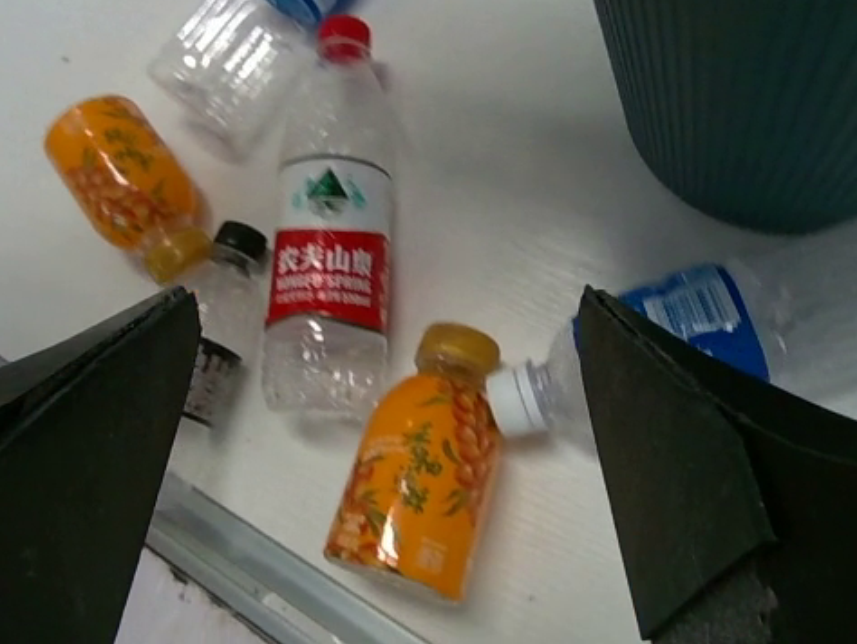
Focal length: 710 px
- If the blue-label bottle seen at (778, 317) and the orange bottle seen at (420, 465) traded places in a tray, with the orange bottle seen at (420, 465) moving to where the blue-label bottle seen at (778, 317) is, which way in the image would the orange bottle seen at (420, 465) move, right or left?
- Right.
- Turn the image upside down: which of the blue-label bottle seen at (778, 317) or the orange bottle seen at (420, 465) would now appear lower?
- The blue-label bottle.
- Of the two ends of the x-interval covering the orange bottle seen at (420, 465) and the blue-label bottle seen at (778, 317), which, right or left, is set by the blue-label bottle seen at (778, 317)?
- Right.
